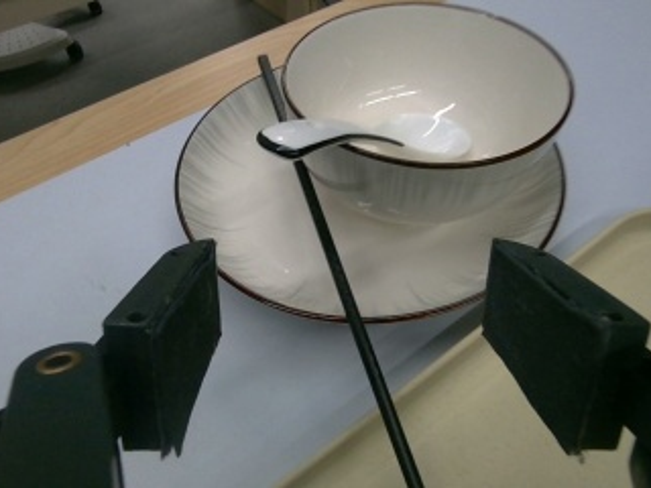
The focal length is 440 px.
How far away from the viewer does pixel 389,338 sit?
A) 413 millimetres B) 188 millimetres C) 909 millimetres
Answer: B)
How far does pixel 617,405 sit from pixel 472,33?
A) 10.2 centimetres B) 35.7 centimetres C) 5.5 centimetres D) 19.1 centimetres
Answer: D)
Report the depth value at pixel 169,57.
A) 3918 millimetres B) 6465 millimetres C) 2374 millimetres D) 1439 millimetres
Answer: D)
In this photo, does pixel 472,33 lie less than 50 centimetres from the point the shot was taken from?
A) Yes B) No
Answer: A)
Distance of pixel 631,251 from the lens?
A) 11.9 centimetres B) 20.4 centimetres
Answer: B)
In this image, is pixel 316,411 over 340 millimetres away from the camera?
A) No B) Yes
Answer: A)
